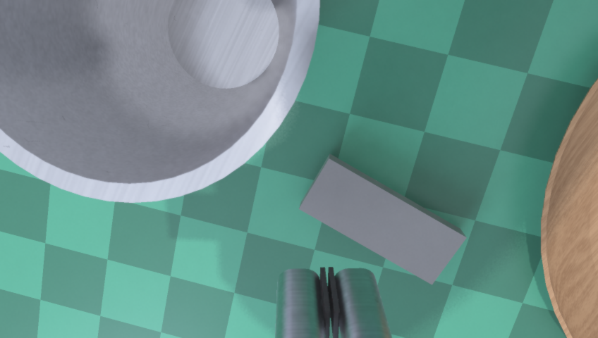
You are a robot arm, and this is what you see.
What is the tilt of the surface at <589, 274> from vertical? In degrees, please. 74
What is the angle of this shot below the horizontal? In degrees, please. 75
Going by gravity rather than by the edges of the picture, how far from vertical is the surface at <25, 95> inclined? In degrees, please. 9
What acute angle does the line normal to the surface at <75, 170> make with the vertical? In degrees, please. 82
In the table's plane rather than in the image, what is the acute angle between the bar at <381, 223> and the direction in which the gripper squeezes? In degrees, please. 29
